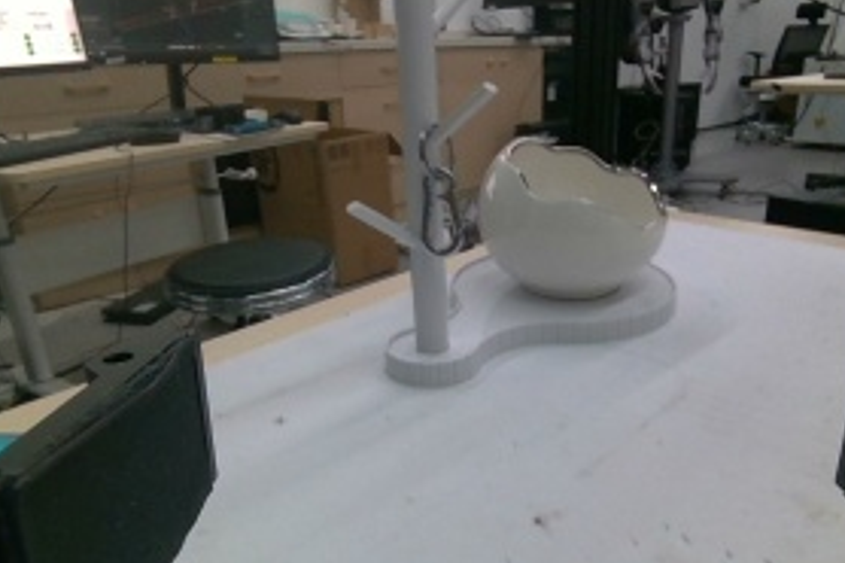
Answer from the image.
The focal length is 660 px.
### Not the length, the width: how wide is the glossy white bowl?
122 millimetres

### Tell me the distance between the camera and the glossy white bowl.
420 millimetres

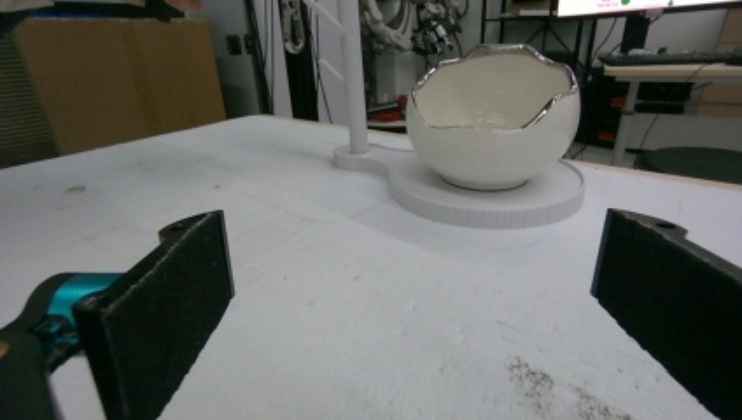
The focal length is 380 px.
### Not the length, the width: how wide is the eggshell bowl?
123 millimetres

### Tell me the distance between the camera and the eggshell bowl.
345 millimetres

